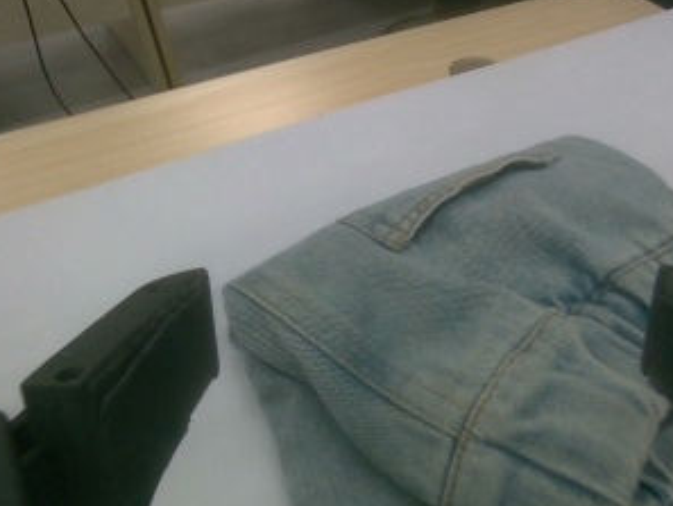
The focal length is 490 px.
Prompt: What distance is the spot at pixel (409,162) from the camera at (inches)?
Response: 11.1 inches

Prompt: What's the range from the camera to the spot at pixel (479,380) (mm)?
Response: 143 millimetres

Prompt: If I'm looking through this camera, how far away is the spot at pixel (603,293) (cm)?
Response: 16.7 centimetres

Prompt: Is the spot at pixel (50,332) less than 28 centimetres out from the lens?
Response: yes

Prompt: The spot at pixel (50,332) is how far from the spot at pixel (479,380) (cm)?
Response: 17.8 centimetres

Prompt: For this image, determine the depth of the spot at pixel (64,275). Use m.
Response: 0.234 metres

